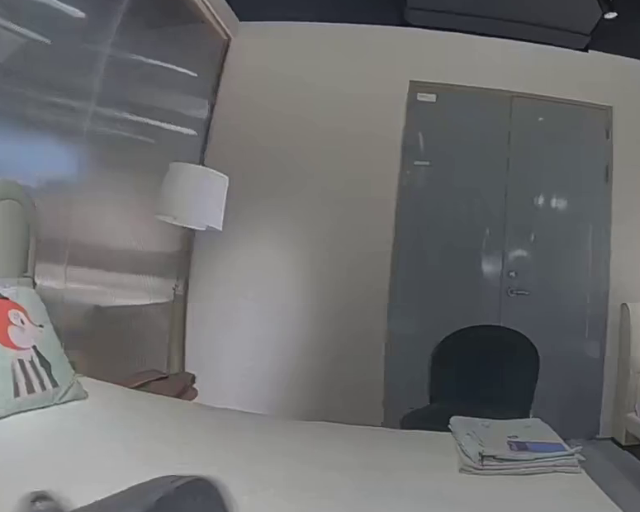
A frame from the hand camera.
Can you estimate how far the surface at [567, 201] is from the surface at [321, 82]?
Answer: Estimated: 1.90 meters.
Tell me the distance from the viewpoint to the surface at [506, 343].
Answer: Estimated at 1.94 meters.
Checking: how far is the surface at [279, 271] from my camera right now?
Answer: 3.12 meters from the camera.
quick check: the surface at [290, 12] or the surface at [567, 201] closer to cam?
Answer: That's the surface at [567, 201].
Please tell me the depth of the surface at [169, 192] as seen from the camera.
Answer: I'd say 2.45 meters.
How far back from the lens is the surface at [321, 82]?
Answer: 3.21 meters from the camera.
